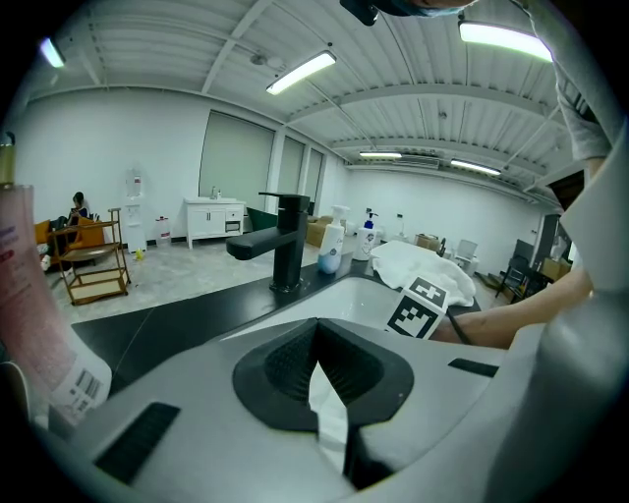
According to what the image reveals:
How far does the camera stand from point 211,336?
0.499 feet

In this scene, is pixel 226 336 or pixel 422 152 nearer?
pixel 226 336

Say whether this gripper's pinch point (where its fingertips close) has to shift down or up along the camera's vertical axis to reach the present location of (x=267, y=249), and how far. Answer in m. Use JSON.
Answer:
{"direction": "up", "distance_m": 0.051}

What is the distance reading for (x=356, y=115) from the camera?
2.400 metres

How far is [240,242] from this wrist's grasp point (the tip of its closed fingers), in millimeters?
117

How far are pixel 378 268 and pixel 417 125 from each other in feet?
11.581

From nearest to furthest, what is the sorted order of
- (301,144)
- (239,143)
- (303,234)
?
(303,234) → (239,143) → (301,144)

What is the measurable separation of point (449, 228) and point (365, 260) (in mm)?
4874

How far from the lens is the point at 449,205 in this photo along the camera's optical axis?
341.6 centimetres

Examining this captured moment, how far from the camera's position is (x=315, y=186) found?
4679 millimetres

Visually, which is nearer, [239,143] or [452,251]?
[239,143]

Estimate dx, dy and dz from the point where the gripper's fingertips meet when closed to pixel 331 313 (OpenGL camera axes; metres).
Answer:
(0.025, -0.079, -0.167)

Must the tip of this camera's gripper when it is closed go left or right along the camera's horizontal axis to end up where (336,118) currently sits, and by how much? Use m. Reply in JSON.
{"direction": "right", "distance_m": 0.469}

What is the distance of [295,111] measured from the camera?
255.3 centimetres

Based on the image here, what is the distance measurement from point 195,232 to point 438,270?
9.535ft

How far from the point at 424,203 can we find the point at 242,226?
16.533ft

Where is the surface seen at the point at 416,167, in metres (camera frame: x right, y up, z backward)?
(2.982, 2.344, -3.583)

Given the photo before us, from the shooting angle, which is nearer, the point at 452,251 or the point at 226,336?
the point at 226,336

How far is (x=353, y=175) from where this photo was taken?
5.358 metres

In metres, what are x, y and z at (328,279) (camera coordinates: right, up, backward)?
(0.034, -0.079, -0.354)

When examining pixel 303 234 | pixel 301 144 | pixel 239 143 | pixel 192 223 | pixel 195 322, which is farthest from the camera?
pixel 301 144

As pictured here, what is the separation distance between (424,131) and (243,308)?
399.2 centimetres

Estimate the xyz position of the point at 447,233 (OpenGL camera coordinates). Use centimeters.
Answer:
(395.4, 40.5, -356.4)

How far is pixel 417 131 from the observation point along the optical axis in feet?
7.537

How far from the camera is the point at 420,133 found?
2328 mm

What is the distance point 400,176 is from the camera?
14.033ft

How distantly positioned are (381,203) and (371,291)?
525.2cm
